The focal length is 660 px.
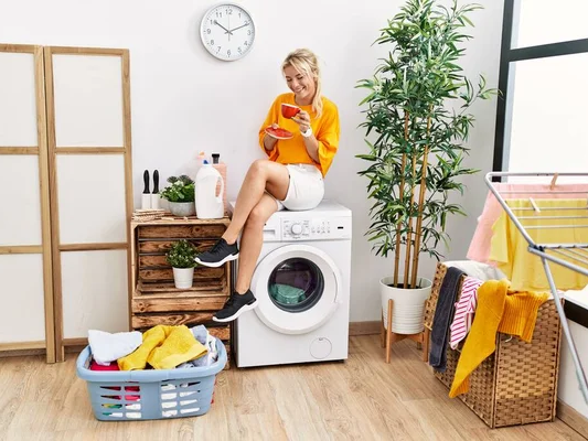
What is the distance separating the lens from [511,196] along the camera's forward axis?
8.09 ft

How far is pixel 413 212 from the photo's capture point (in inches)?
135

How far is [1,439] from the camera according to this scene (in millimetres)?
2638

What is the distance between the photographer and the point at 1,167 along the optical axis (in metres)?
3.26

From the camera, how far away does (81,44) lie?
3364mm

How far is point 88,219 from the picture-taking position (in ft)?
11.1

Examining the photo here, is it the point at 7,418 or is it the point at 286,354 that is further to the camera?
the point at 286,354

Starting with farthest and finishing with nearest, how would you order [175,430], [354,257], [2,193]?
1. [354,257]
2. [2,193]
3. [175,430]

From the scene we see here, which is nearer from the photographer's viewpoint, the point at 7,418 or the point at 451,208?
the point at 7,418

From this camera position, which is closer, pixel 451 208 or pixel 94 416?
pixel 94 416

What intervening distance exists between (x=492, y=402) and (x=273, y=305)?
1.13 metres

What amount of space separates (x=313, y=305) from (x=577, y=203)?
4.95 feet

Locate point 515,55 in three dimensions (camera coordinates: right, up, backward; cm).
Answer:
(121, 90, -358)

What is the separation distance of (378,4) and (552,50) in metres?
0.99

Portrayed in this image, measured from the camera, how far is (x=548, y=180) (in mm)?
3196

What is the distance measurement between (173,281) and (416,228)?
1323 millimetres

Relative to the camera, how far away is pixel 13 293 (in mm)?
3357

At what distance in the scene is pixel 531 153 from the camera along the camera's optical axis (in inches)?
136

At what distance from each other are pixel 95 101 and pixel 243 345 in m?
1.43

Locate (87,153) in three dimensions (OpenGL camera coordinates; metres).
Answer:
(-1.04, 0.34, -3.33)

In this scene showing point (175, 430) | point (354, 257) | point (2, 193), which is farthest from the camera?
point (354, 257)

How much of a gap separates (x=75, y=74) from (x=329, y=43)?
1.35 meters

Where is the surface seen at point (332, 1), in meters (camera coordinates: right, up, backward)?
(0.21, 1.20, -3.60)
